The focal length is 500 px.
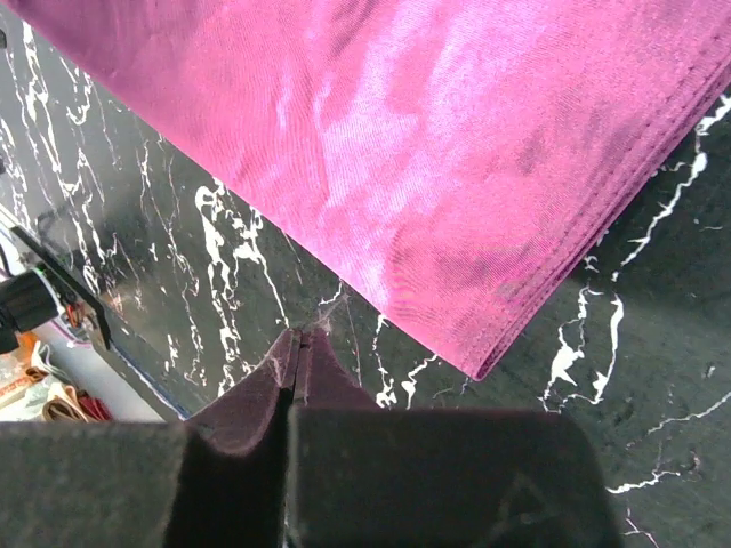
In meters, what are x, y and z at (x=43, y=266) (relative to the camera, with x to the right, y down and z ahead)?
(-0.365, -0.008, 0.533)

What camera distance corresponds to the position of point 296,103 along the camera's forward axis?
0.195 metres

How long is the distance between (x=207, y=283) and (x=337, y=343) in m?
0.110

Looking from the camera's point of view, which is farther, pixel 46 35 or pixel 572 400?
pixel 46 35

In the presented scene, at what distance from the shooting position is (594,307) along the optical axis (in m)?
0.159

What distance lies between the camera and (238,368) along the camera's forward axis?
1.130 ft

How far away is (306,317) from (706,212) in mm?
180

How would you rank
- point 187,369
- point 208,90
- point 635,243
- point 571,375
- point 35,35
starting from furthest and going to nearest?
point 187,369, point 35,35, point 208,90, point 571,375, point 635,243

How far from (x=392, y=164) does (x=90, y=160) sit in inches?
10.49

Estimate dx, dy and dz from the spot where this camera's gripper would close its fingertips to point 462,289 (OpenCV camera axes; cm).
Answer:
(5.5, -1.3, 3.9)

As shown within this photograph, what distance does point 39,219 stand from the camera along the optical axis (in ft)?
1.591

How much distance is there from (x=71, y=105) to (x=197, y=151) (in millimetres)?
142

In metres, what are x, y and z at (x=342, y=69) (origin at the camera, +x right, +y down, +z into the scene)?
(-0.009, -0.072, 0.175)

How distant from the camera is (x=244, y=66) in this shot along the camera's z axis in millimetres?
203

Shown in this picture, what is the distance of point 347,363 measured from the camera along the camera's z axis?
0.844 feet

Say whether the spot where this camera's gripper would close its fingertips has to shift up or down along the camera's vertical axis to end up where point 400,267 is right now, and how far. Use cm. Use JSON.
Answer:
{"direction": "up", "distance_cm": 2.2}

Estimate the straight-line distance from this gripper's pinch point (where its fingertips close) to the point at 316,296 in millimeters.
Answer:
100

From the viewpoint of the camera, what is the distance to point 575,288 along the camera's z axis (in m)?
0.160

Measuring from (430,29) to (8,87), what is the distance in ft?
1.287

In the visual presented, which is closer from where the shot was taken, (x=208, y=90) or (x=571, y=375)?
(x=571, y=375)

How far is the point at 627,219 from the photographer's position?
14.1 cm

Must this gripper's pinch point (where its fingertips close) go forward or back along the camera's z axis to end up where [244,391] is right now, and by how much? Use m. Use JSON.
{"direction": "back", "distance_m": 0.055}

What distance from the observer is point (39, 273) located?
525 mm

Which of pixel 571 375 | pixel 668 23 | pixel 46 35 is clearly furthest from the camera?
pixel 46 35

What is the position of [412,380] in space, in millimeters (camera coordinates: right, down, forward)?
(21, 49, 231)

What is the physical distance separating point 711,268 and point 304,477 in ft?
0.460

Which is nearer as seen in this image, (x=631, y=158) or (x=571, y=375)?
(x=631, y=158)
